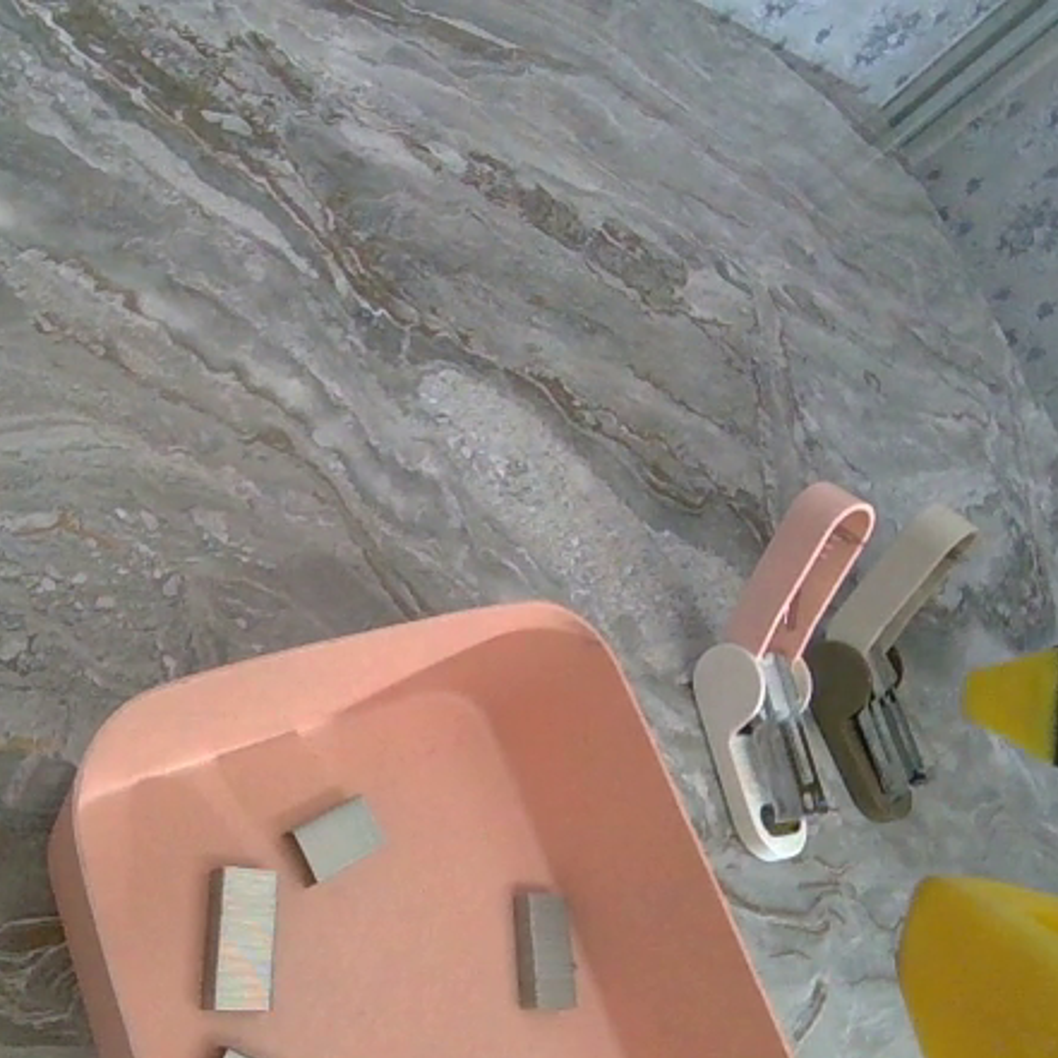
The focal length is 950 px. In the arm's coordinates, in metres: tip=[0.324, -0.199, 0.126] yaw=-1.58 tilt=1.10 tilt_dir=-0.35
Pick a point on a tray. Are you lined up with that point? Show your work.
Tray: at (365, 675)
Going straight down, the gripper lands at: (111, 1028)
Offset right in the picture ~ 0.036 m
Offset up in the picture ~ 0.071 m
Picture right, in the arm's axes = (cos(yaw), sin(yaw)) = (cos(-1.58), sin(-1.58)) = (-0.009, -1.000)
Picture up, in the arm's axes = (-sin(yaw), cos(yaw)) = (1.000, -0.009)
Move = offset right * picture right + offset up * picture up = 0.036 * (-0.009, -1.000) + 0.071 * (1.000, -0.009) = (0.071, -0.037) m
Goal = tip + move = (0.324, -0.199) + (0.071, -0.037) = (0.395, -0.236) m
Length of the move = sqrt(0.071**2 + (-0.037)**2) = 0.080 m
Lined up (within 0.02 m)? 0.080 >= 0.02, so no
